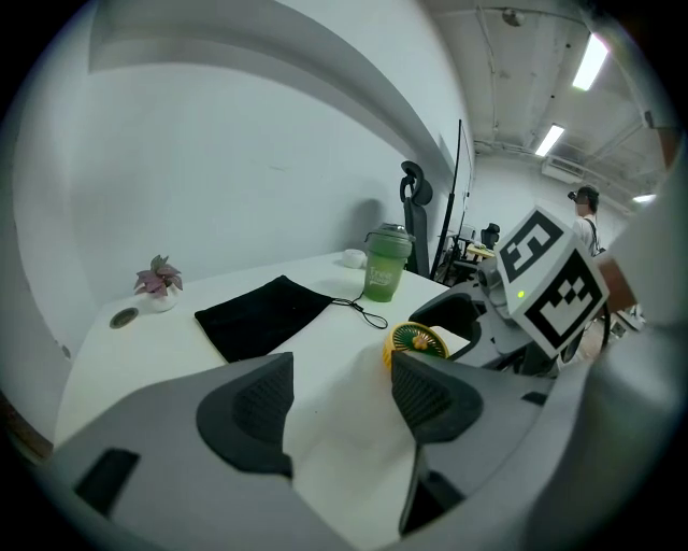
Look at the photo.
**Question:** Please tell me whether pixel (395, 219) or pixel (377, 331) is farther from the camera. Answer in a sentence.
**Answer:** Between pixel (395, 219) and pixel (377, 331), the object deeper in the scene is pixel (395, 219).

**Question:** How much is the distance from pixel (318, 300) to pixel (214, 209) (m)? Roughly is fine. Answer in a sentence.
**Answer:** The real-world distance between pixel (318, 300) and pixel (214, 209) is approximately 0.37 metres.

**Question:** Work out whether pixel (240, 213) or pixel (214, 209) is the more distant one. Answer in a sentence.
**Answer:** As for pixel (240, 213) and pixel (214, 209), the farther away is pixel (240, 213).

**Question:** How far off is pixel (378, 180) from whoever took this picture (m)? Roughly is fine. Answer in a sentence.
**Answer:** The estimated depth of pixel (378, 180) from the camera is 0.78 metres.

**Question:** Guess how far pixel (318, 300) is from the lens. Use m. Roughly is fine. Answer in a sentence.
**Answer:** Measured from the camera, pixel (318, 300) is 0.29 metres away.

